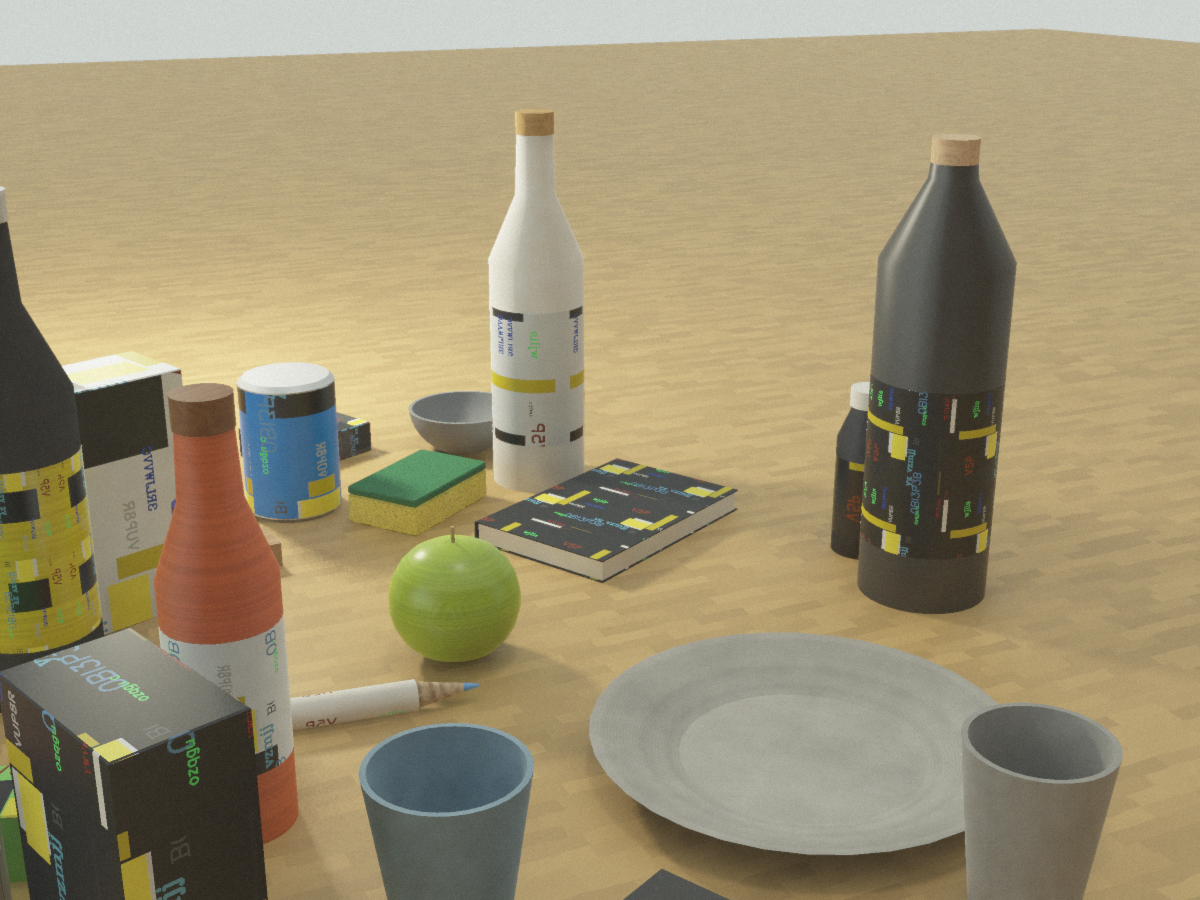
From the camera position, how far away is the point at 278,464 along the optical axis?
3.707 ft

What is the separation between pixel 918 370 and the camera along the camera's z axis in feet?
3.113

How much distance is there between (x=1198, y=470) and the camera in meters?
1.263

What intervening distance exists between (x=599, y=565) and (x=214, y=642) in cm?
38.6

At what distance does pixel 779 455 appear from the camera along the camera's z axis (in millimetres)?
1298

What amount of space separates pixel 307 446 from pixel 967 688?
0.531 metres

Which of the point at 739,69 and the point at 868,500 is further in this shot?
the point at 739,69

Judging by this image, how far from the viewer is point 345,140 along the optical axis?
3166 millimetres

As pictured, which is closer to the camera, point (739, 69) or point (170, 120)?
point (170, 120)

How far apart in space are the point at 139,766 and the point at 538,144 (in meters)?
0.703

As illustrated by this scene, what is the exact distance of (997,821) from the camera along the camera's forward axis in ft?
2.152

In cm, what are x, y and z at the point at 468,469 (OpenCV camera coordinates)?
(-10.4, 1.5, 117.7)

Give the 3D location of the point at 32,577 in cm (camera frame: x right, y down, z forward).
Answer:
(-32.3, 7.3, 84.6)

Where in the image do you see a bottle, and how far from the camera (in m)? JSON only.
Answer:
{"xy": [536, 324], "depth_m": 1.164}

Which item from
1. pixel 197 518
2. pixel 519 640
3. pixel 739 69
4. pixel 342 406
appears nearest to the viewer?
pixel 197 518

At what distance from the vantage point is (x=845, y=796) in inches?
30.87

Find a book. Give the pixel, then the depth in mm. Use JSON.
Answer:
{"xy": [607, 518], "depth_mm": 1115}

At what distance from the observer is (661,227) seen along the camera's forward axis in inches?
89.26

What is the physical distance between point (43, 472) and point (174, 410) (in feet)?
0.622
